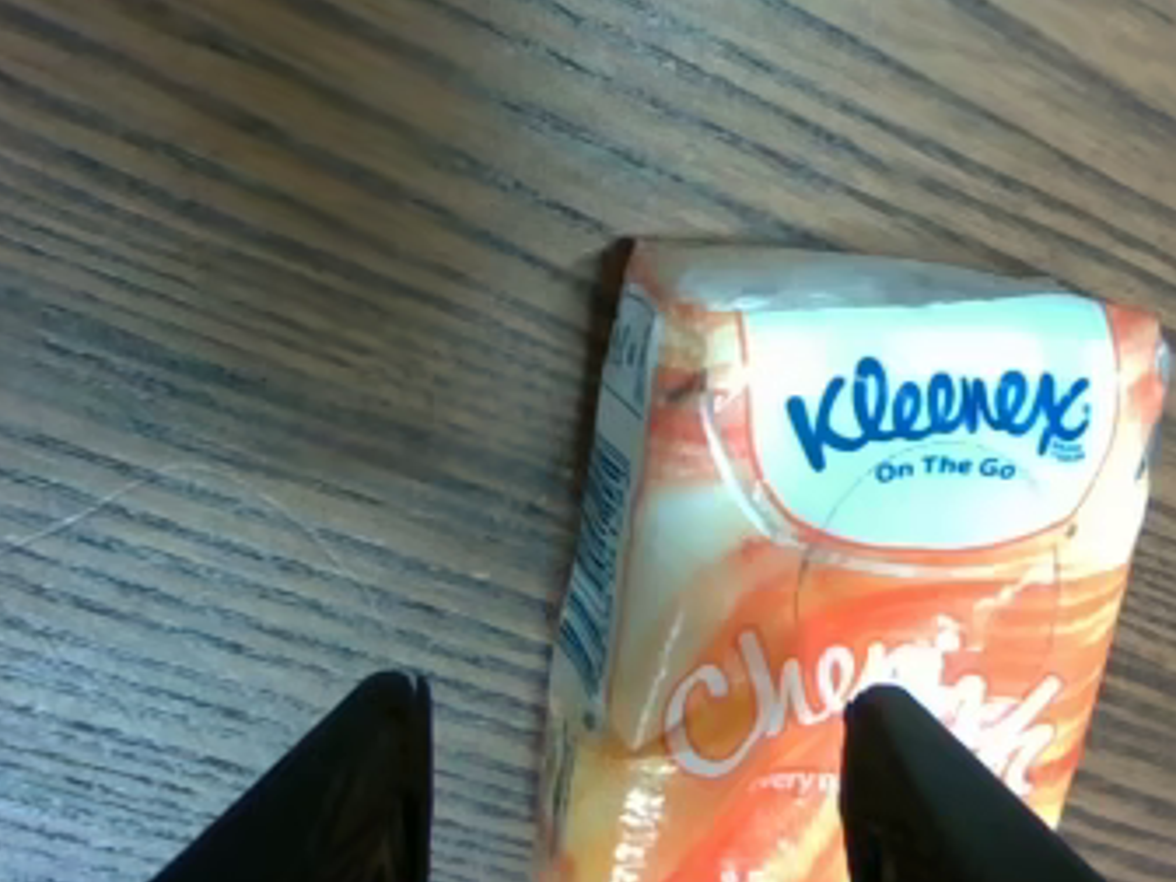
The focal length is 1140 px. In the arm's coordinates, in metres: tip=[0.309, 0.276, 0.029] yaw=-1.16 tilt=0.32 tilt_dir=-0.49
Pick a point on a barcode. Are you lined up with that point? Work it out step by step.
Barcode: at (582, 635)
Going straight down, the gripper lands at: (594, 617)
Error right in the picture ≈ 0.000 m
Error up in the picture ≈ -0.004 m
Picture right, in the arm's axes = (cos(yaw), sin(yaw)) = (cos(-1.16), sin(-1.16)) = (0.399, -0.917)
Picture up, in the arm's axes = (-sin(yaw), cos(yaw)) = (0.917, 0.399)
Move = error right × picture right + error up × picture up = 0.000 × (0.399, -0.917) + (-0.004) × (0.917, 0.399) = (-0.004, -0.002) m
Target = tip + move = (0.309, 0.276) + (-0.004, -0.002) = (0.305, 0.274) m
Length of the move = √((-0.004)² + (-0.002)²) = 0.004 m
Lined up (within 0.02 m)? 0.004 < 0.02, so yes
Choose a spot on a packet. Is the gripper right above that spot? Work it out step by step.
Packet: at (862, 505)
Going straight down, the gripper lands at: (594, 617)
Error right in the picture ≈ 0.024 m
Error up in the picture ≈ 0.013 m
Picture right, in the arm's axes = (cos(yaw), sin(yaw)) = (cos(-1.16), sin(-1.16)) = (0.399, -0.917)
Picture up, in the arm's axes = (-sin(yaw), cos(yaw)) = (0.917, 0.399)
Move = error right × picture right + error up × picture up = 0.024 × (0.399, -0.917) + 0.013 × (0.917, 0.399) = (0.021, -0.017) m
Target = tip + move = (0.309, 0.276) + (0.021, -0.017) = (0.330, 0.259) m
Length of the move = √(0.021² + (-0.017)²) = 0.027 m
Lined up (within 0.02 m)? 0.027 ≥ 0.02, so no
